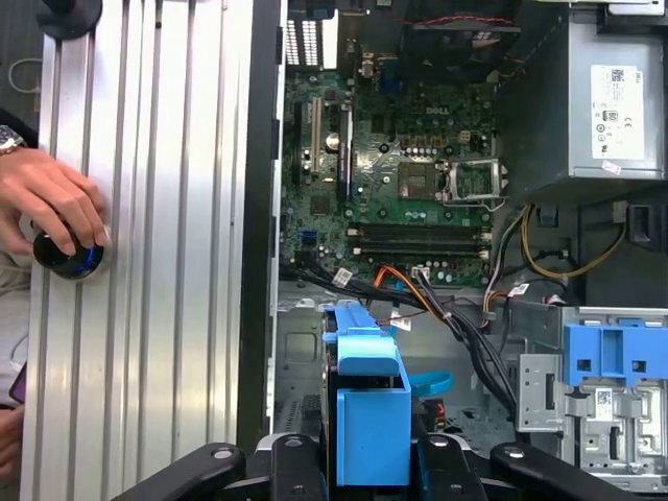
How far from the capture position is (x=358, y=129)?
47.7cm

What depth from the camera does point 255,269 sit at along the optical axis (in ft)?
1.02

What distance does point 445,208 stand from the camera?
1.552 ft

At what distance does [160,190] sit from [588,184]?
0.45m

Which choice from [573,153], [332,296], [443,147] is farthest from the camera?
[443,147]

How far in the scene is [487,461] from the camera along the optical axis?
0.11 metres

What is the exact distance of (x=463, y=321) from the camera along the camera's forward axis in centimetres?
40.9

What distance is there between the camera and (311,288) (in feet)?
1.56

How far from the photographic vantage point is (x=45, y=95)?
498mm

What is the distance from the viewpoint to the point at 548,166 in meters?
0.36

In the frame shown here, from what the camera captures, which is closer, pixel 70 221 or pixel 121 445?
pixel 70 221

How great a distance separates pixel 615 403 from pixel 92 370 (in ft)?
1.73

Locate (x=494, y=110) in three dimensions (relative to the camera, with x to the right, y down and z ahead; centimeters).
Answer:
(19.0, -17.0, 48.1)

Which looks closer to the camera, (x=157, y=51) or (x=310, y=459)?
(x=310, y=459)

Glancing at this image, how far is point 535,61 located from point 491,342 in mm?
275

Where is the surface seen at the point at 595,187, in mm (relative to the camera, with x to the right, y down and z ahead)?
(235, -61, 365)

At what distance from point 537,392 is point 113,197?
0.48 metres

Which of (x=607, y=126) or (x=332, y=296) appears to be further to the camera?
(x=332, y=296)

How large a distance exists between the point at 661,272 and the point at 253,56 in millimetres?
372

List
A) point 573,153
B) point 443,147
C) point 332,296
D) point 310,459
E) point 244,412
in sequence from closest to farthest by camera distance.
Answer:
point 310,459, point 244,412, point 573,153, point 332,296, point 443,147

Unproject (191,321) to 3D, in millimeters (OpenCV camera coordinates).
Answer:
(-164, 78, 483)

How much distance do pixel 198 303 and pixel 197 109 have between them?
9.15 inches

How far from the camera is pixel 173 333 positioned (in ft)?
1.58
